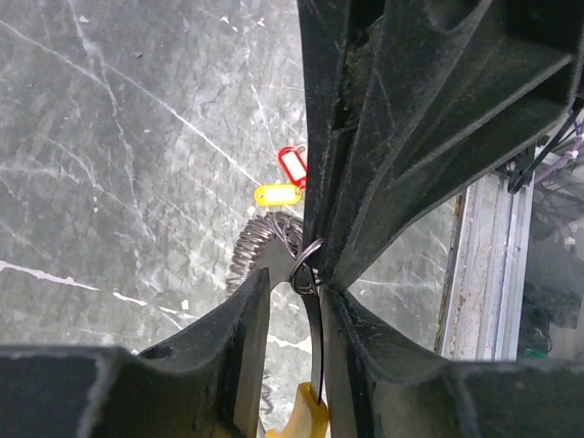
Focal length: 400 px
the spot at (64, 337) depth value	33.9 centimeters
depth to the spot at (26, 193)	36.4 centimeters
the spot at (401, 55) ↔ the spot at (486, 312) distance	43.3 centimeters
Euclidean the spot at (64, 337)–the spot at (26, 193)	13.5 centimeters
